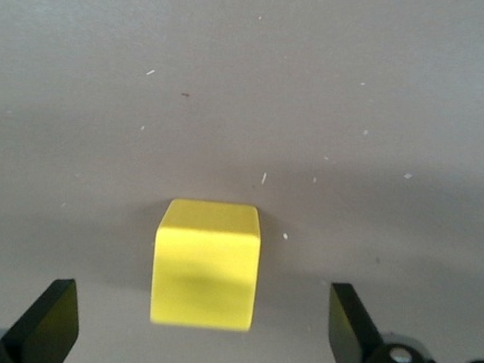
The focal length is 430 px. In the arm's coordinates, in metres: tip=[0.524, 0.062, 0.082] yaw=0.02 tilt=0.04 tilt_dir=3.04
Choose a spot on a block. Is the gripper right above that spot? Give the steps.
Block: pixel (207, 245)
Spot straight below the gripper: (215, 253)
Gap right in the image ~ -0.004 m
Gap up in the image ~ 0.004 m
Image right, in the arm's axes = (cos(yaw), sin(yaw)) = (cos(0.02), sin(0.02)) = (1.000, 0.020)
Image up, in the arm's axes = (-sin(yaw), cos(yaw)) = (-0.020, 1.000)
Move = gap right * image right + gap up * image up = -0.004 * (1.000, 0.020) + 0.004 * (-0.020, 1.000) = (-0.004, 0.004) m
New position = tip + move = (0.524, 0.062) + (-0.004, 0.004) = (0.520, 0.066) m
Distance to move = sqrt((-0.004)**2 + 0.004**2) = 0.006 m
Lined up (within 0.02 m)? 0.006 < 0.02, so yes
